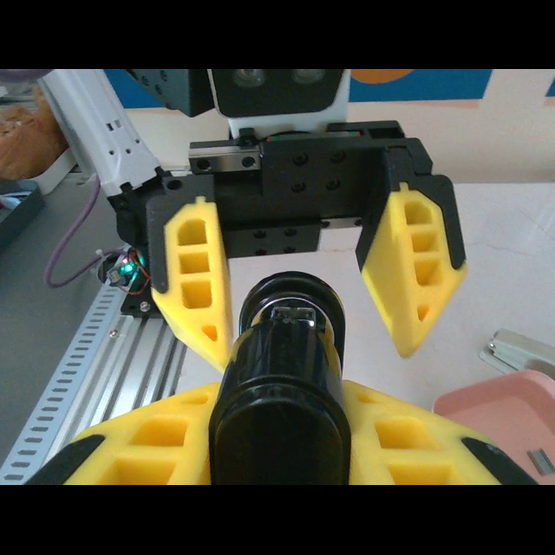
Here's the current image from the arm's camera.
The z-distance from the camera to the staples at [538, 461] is 0.312 metres.
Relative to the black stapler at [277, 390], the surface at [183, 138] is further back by 0.634 metres.
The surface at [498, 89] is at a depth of 0.603 metres.
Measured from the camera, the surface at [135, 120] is 0.673 metres away.
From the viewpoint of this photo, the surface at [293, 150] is 0.139 metres away.
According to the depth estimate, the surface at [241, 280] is 0.495 metres from the camera.
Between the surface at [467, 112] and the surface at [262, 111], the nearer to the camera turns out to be the surface at [262, 111].
